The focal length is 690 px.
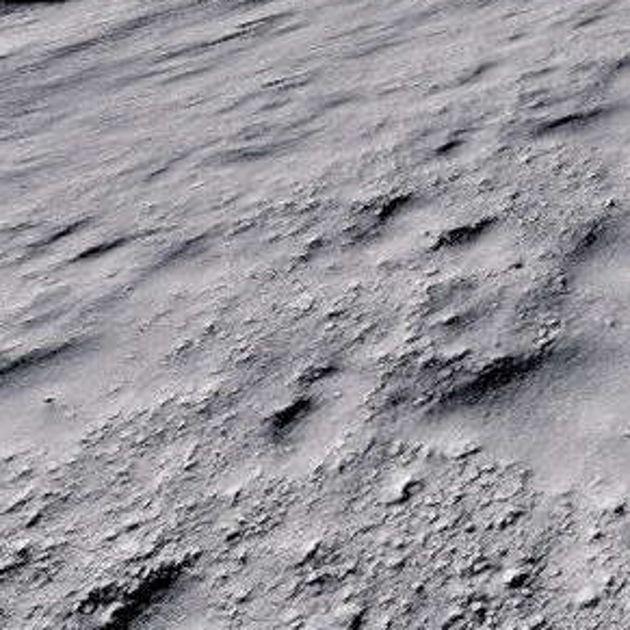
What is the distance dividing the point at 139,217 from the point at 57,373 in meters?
2.84

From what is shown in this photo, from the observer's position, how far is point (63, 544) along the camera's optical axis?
456 centimetres

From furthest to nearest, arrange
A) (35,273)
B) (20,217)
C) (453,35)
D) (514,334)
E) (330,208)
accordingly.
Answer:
1. (453,35)
2. (20,217)
3. (35,273)
4. (330,208)
5. (514,334)

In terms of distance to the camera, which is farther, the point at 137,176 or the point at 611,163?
the point at 137,176

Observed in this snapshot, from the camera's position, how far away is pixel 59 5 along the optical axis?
29417 mm

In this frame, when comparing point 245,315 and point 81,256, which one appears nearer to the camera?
point 245,315

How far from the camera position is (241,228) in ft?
24.4

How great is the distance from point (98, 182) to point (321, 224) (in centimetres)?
433

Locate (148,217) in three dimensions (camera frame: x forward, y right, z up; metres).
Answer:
(8.44, -1.85, 1.16)

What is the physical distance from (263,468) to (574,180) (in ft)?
12.8

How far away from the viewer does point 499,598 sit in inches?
129

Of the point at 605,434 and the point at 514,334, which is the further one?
the point at 514,334

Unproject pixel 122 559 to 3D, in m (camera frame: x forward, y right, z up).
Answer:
(4.31, -1.02, -1.34)

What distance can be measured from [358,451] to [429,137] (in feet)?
15.8

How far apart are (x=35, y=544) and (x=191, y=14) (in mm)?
18284

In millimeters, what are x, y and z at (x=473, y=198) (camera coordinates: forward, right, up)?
(6485, 1539, 1139)

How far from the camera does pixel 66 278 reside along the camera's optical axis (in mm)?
7697

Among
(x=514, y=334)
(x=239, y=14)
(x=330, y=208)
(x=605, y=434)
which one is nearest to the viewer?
(x=605, y=434)

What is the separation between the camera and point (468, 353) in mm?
4722

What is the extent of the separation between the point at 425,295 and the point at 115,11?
2269 centimetres

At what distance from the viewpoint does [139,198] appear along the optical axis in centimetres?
908

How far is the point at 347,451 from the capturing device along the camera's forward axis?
14.4 feet

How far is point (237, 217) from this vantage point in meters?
7.71
